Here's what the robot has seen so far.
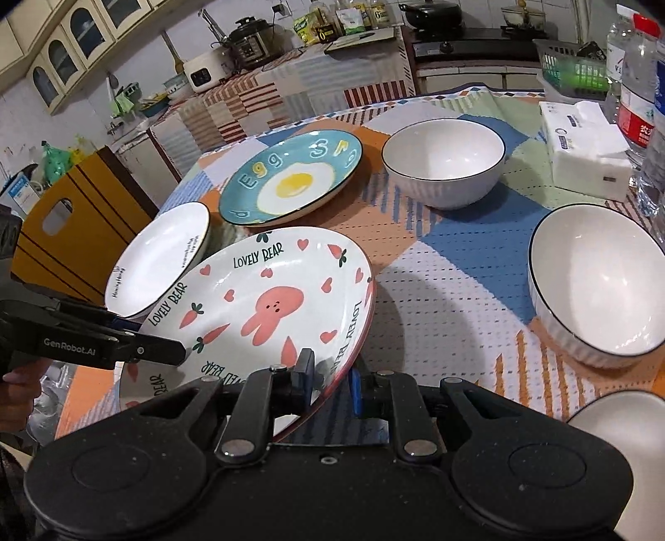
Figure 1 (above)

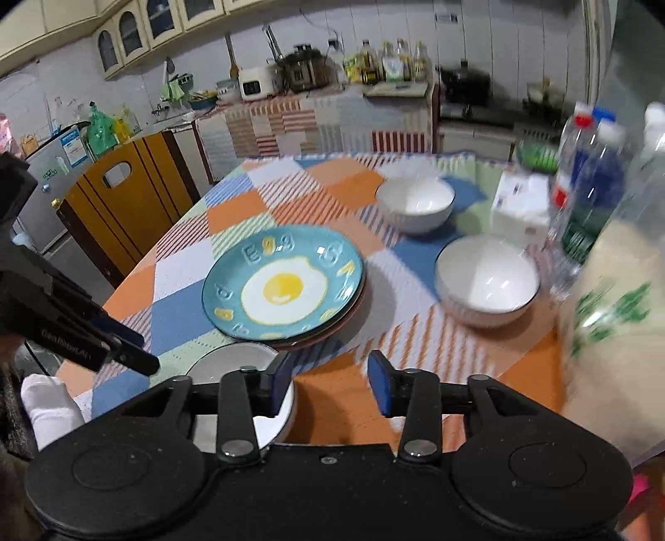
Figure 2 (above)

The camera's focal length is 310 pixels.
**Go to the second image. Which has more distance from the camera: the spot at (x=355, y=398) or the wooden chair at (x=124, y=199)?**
the wooden chair at (x=124, y=199)

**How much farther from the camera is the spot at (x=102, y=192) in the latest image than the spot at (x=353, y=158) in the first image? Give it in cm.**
25.7 centimeters

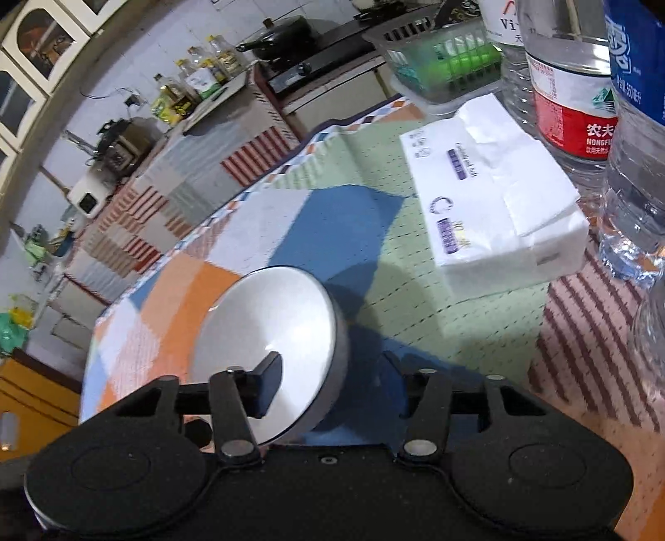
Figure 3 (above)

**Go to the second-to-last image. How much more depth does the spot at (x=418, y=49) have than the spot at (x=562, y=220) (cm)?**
90.3 centimeters

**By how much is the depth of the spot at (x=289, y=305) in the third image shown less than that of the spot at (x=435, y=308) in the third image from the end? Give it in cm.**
5.0 centimeters

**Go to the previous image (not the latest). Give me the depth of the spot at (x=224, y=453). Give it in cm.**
5.4 centimeters

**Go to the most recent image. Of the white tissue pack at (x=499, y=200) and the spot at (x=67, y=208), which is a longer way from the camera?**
the spot at (x=67, y=208)

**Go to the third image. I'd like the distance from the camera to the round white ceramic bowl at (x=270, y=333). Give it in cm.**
18.9 centimeters

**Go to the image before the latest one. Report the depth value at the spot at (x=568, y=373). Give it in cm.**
20.6 centimeters

